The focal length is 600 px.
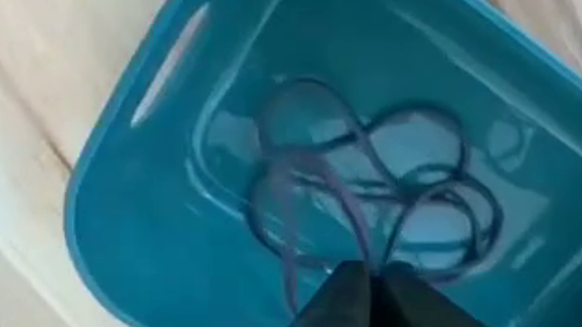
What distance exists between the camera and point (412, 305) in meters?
0.08

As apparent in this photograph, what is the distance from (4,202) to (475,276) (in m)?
0.16

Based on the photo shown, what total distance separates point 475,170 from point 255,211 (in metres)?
0.07

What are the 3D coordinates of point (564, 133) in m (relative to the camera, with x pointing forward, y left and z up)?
(0.171, -0.080, 0.009)

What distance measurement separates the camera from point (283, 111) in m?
0.18

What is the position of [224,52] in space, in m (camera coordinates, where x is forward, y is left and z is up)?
(0.170, 0.018, 0.031)

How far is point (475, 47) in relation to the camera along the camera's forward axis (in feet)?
0.54

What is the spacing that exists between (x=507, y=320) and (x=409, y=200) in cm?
5.5

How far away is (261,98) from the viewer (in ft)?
0.58

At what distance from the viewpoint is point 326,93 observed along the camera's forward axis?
17.5 cm

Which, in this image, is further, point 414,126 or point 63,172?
point 63,172

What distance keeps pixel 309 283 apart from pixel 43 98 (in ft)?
0.33

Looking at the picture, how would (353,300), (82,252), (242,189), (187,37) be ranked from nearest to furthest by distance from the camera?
(353,300) < (82,252) < (187,37) < (242,189)

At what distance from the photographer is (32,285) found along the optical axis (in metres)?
0.21

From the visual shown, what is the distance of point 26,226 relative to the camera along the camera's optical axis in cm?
20.5

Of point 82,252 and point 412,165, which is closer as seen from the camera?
point 82,252

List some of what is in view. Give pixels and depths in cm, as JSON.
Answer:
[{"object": "blue basket", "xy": [198, 102], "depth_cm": 17.5}]

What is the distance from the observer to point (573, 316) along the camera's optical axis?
18.3 cm
